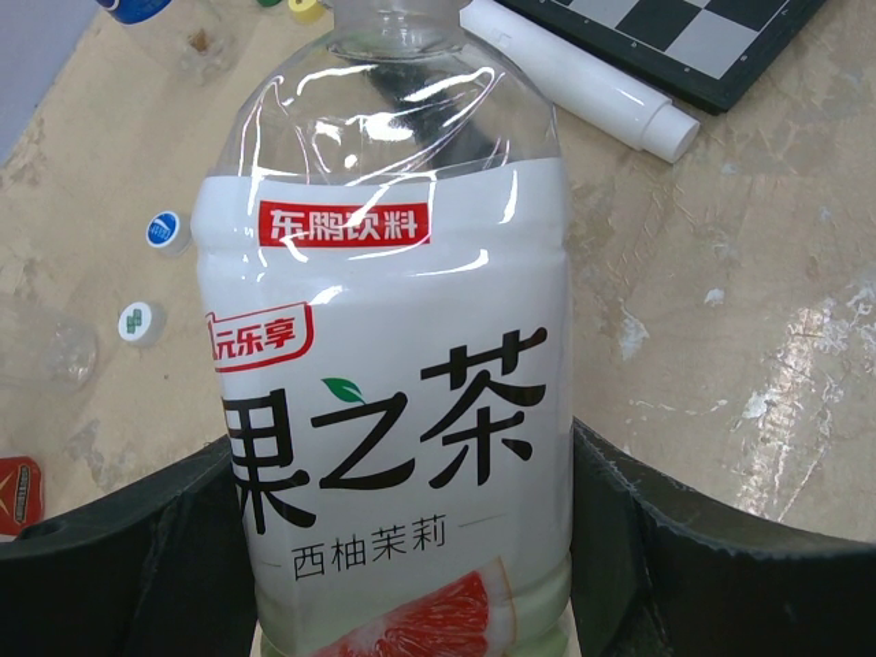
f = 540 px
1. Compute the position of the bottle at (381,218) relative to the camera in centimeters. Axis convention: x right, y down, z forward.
[-1.0, -1.8, 8.4]
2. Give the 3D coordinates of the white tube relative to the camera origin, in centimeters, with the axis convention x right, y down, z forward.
[8.2, -14.1, 30.5]
